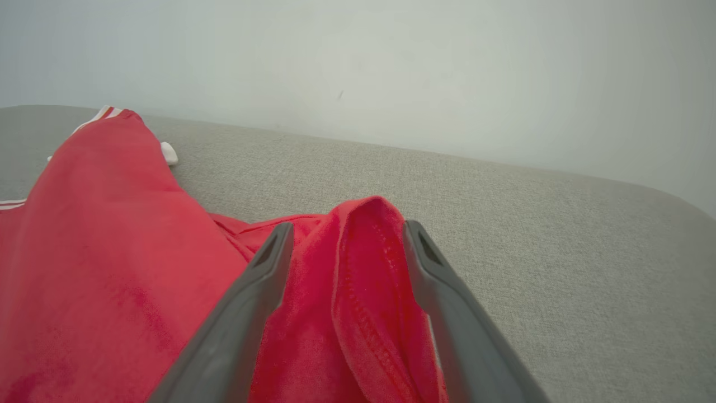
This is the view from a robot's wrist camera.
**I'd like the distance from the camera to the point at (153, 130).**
0.342 m from the camera.

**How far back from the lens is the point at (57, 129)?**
About 0.344 m.

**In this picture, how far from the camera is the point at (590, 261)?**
Close to 0.210 m.

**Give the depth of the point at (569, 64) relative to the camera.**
Roughly 0.360 m from the viewpoint.

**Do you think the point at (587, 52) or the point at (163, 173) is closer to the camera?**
The point at (163, 173) is closer to the camera.

